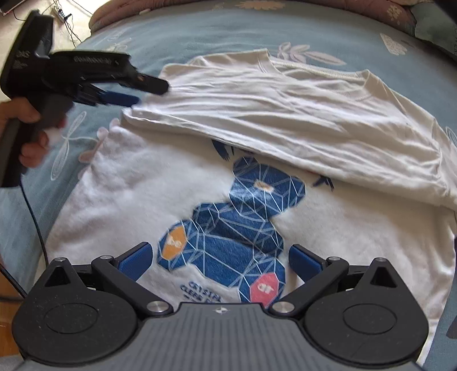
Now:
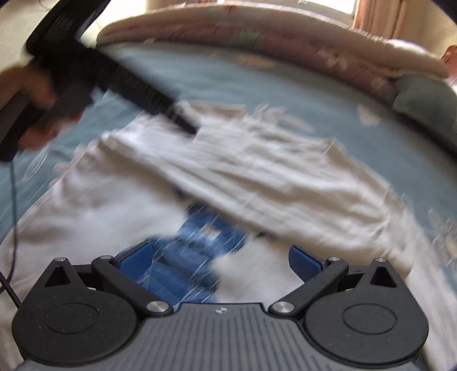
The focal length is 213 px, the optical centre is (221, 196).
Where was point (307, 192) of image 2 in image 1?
[357, 129]
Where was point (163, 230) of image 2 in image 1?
[213, 193]
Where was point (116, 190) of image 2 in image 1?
[151, 163]
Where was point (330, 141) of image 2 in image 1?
[366, 73]
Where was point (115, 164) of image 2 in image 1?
[143, 136]
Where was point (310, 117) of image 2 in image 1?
[338, 51]
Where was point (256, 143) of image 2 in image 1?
[291, 84]
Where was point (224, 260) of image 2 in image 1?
[286, 217]
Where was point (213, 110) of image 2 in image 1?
[234, 60]
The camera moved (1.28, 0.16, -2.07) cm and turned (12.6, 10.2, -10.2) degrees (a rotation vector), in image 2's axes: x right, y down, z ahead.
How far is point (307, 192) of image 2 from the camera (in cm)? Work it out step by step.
In image 1: (357, 129)
Lens distortion: too large to triangulate
Estimated depth ≈ 22.4 cm
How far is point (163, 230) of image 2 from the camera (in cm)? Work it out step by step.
In image 1: (213, 193)
Lens distortion: small
Corrected for the turn = (213, 193) rotated by (-12.6, -10.2, 10.2) degrees = (170, 236)
Disparity in x = 170 - 163 = 7 px, too small to triangulate
Estimated depth ≈ 19.5 cm
